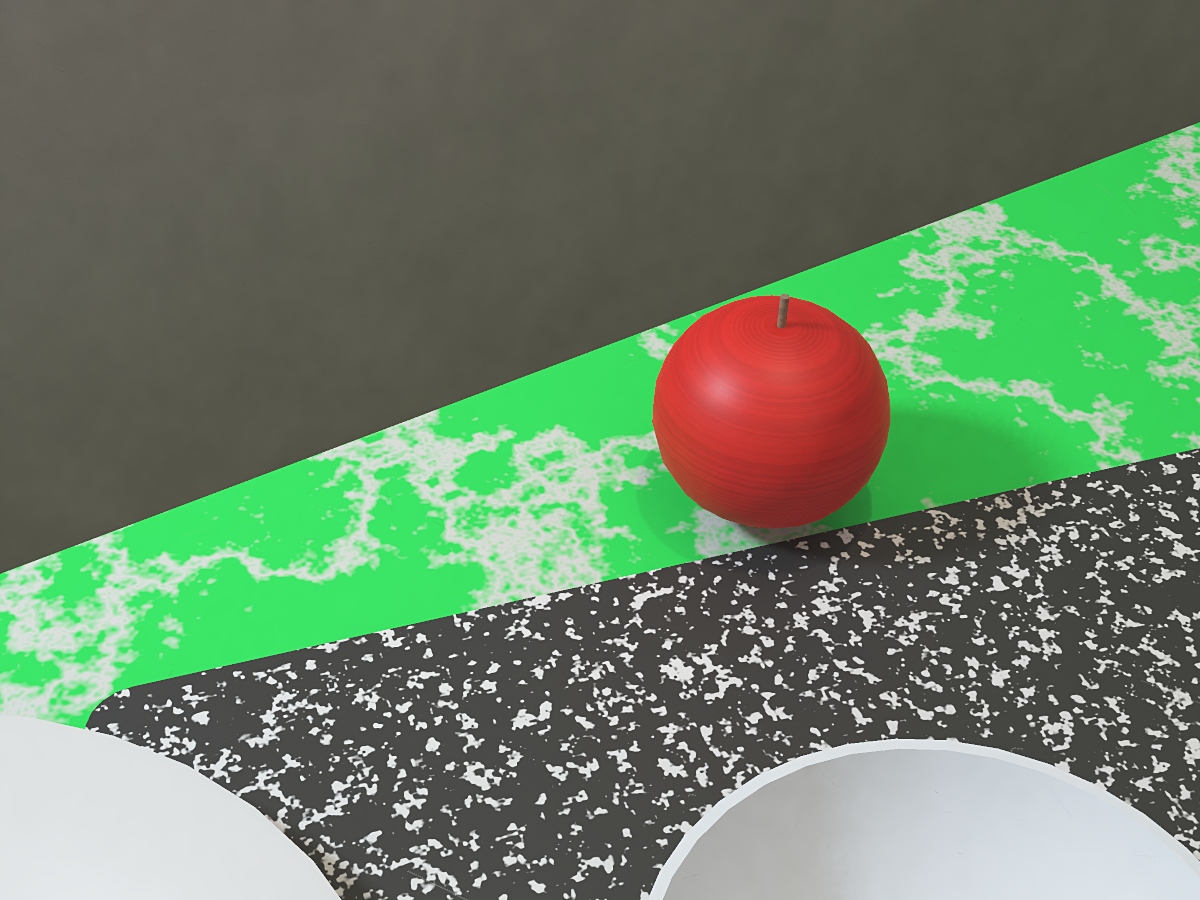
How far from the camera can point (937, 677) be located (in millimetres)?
495

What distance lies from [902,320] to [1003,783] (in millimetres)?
227

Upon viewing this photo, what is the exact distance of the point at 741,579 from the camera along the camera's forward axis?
520mm

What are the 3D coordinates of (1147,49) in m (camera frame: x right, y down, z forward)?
(0.382, -0.279, 1.268)

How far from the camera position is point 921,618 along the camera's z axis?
0.511 metres

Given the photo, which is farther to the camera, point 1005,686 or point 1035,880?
point 1005,686

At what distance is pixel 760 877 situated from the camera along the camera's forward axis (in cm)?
41.8

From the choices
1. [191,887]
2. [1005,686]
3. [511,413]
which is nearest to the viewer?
[191,887]

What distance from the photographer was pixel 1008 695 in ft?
1.610

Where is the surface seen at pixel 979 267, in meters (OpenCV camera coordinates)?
(0.134, -0.064, 0.641)

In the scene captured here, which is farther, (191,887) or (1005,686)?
(1005,686)

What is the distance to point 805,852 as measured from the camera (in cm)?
42.4

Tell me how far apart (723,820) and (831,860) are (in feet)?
0.111

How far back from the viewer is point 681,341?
51.8 centimetres

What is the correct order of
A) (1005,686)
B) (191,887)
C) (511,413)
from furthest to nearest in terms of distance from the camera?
1. (511,413)
2. (1005,686)
3. (191,887)

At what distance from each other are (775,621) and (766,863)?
0.333 feet

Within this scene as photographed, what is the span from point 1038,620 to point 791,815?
12.5 centimetres

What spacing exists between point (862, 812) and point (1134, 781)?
0.087 m

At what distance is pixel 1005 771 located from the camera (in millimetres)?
424

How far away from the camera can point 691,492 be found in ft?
1.698

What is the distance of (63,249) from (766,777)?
57.2 centimetres

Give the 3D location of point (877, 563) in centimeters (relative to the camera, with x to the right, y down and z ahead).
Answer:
(8.0, 3.3, 52.7)

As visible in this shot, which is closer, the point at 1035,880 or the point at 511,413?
the point at 1035,880
